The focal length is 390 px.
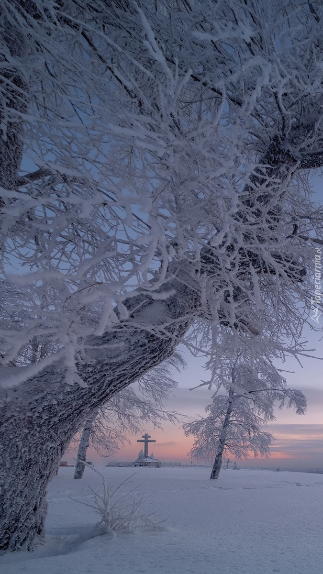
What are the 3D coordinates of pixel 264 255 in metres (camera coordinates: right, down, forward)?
(0.79, -0.24, 3.00)

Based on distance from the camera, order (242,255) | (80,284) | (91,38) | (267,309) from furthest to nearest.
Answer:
1. (267,309)
2. (242,255)
3. (91,38)
4. (80,284)

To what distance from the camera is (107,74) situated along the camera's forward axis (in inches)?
173

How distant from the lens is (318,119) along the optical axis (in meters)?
3.39

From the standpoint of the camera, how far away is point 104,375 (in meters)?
3.42

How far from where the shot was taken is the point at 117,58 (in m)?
3.38

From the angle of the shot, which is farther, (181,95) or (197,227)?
(181,95)

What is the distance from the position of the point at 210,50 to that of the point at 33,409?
10.3 ft

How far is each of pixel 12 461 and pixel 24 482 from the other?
236 mm

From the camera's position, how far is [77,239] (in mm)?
3615

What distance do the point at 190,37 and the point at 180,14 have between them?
18cm

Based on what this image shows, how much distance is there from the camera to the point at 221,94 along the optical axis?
3348 mm

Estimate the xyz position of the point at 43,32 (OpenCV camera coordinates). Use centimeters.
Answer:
(-86, -186, 288)

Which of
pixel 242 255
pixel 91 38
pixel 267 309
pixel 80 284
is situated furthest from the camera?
pixel 267 309

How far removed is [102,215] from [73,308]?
1858 millimetres

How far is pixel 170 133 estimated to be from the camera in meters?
2.16

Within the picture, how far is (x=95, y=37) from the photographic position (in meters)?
3.87

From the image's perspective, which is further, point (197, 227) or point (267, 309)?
point (267, 309)

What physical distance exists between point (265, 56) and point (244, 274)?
2017 millimetres

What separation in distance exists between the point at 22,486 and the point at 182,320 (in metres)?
2.02

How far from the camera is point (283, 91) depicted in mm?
2584

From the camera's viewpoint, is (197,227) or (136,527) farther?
(136,527)

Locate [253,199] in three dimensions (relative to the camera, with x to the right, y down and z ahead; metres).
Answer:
(0.79, -0.75, 3.37)
